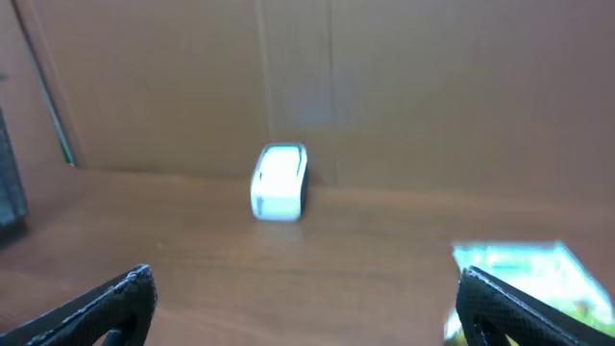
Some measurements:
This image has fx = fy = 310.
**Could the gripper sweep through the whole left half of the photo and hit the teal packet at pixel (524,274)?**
no

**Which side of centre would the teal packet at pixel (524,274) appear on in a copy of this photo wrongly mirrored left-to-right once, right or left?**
left

